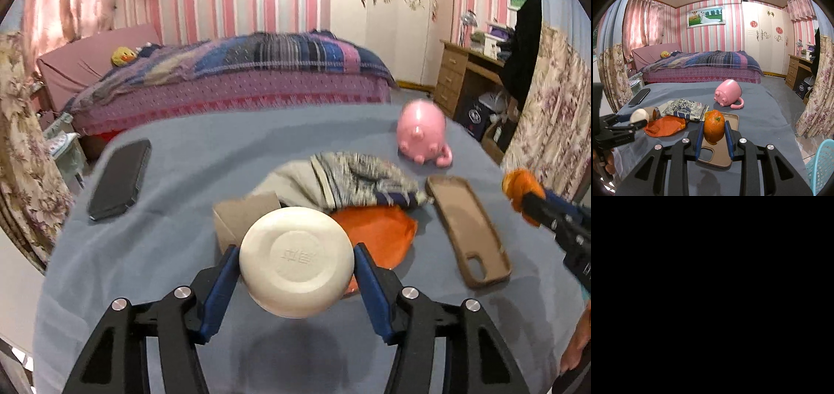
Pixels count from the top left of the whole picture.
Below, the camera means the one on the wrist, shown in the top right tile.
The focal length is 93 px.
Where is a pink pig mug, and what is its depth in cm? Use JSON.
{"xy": [728, 94], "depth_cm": 27.9}
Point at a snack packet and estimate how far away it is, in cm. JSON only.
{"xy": [688, 109], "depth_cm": 24.9}
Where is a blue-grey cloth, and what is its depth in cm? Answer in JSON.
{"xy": [756, 108], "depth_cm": 28.1}
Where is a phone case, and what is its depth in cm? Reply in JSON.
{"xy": [721, 160], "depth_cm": 15.3}
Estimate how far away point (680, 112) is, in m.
0.229
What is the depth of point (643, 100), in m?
0.360
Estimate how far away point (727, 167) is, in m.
0.139
